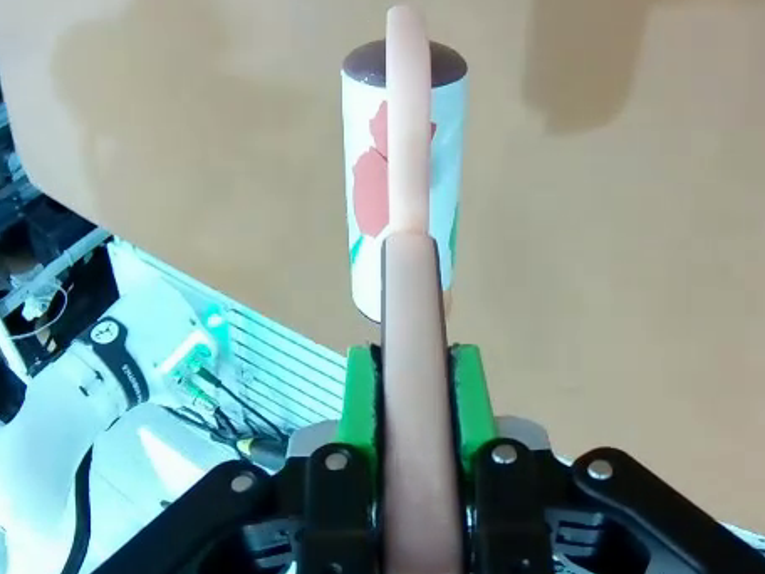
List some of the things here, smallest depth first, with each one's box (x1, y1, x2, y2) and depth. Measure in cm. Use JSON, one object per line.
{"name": "green tape piece", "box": [451, 346, 498, 478], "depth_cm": 12.2}
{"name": "green tape piece", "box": [337, 346, 379, 473], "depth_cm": 12.3}
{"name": "white cylindrical canister", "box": [342, 40, 468, 322], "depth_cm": 17.7}

